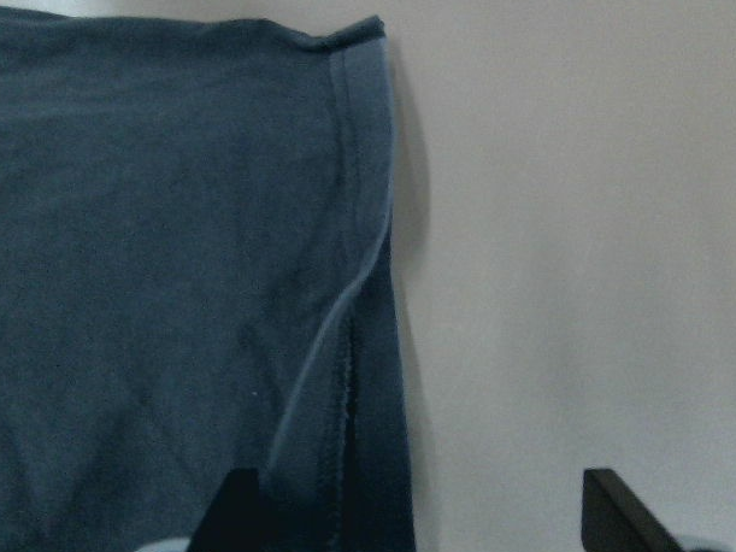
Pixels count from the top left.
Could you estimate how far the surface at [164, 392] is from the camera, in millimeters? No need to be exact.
201mm.
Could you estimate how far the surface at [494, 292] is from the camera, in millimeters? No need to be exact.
228mm.
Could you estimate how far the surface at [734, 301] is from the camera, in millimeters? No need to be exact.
227mm.
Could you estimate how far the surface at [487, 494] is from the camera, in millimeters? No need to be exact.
203mm.
